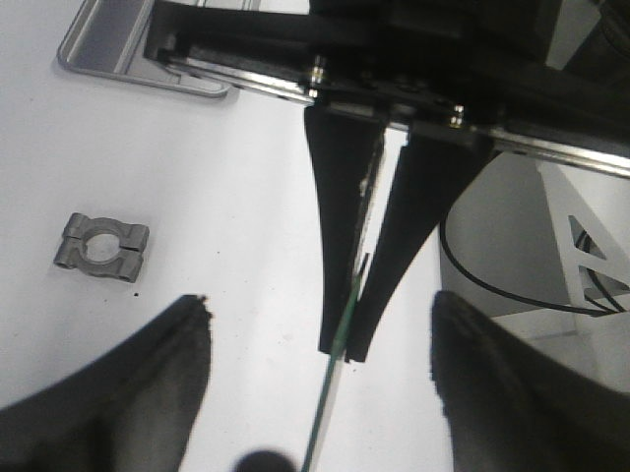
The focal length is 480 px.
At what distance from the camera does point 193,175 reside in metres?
0.377

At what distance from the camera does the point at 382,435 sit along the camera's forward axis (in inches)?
11.96

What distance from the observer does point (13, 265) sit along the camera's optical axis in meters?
0.320

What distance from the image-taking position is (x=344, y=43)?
119mm

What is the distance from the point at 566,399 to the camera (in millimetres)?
70

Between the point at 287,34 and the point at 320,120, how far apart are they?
0.077ft

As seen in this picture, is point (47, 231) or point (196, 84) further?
point (196, 84)

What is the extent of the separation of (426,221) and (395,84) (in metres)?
0.038

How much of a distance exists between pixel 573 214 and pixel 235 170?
304mm

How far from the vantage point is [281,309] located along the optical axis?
33.4 cm

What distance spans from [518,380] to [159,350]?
0.063m

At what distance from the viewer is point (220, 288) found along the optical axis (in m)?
0.335

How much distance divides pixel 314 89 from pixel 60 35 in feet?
1.280

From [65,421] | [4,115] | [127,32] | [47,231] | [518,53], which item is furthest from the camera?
[127,32]

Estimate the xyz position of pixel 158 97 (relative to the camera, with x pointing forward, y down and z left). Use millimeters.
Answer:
(409, -98, 132)

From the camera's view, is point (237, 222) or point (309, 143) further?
point (237, 222)

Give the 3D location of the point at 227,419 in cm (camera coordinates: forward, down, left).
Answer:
(29.5, 12.5, 5.3)

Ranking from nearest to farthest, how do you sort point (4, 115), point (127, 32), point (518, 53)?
point (518, 53) < point (4, 115) < point (127, 32)

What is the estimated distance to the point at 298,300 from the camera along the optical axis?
33.9cm

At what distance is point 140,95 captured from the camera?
407 mm

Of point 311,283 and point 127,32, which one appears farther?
point 127,32

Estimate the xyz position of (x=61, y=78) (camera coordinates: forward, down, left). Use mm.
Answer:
(403, -113, 211)

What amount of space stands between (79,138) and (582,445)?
393mm
